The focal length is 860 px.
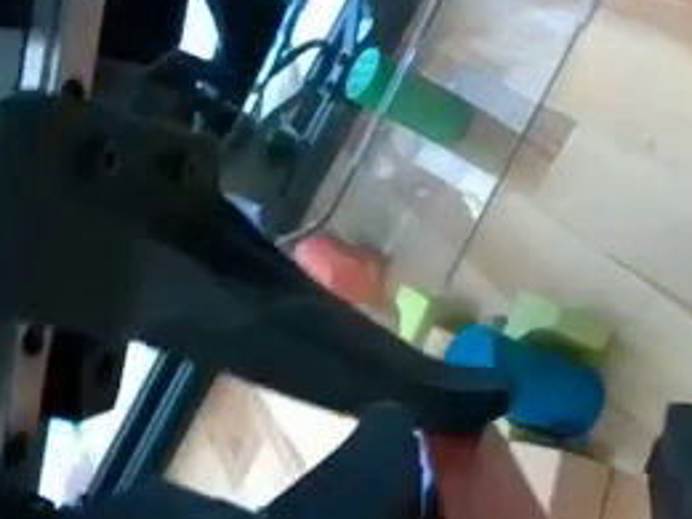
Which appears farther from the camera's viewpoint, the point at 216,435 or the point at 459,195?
the point at 216,435

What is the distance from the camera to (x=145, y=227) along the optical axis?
0.422ft

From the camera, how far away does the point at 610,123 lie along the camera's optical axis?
0.386 metres

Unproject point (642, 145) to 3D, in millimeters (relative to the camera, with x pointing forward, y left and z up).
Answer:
(363, -129, 50)

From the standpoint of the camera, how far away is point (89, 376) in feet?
0.554

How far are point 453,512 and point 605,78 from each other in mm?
344

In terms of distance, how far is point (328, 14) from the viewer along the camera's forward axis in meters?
0.596

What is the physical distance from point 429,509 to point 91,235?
61 millimetres

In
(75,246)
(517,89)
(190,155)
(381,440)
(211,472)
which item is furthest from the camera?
(211,472)

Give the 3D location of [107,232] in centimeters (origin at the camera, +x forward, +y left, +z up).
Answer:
(12.6, 3.3, 0.4)

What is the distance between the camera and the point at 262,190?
0.616 metres

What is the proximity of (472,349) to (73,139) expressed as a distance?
21.4 centimetres

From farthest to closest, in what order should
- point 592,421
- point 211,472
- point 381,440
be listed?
point 211,472
point 592,421
point 381,440

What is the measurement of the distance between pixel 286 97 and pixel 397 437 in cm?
54.1

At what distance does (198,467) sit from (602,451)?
36.8 cm

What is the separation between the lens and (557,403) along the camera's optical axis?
320mm

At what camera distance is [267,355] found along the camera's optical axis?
0.126 m

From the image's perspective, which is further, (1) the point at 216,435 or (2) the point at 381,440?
(1) the point at 216,435

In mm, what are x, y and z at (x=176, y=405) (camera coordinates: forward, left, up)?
(658, 124, -110)

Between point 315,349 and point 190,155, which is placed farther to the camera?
point 190,155

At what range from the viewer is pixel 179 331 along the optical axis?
127 millimetres

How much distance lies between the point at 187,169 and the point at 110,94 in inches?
1.07

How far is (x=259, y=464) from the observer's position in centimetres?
54.9
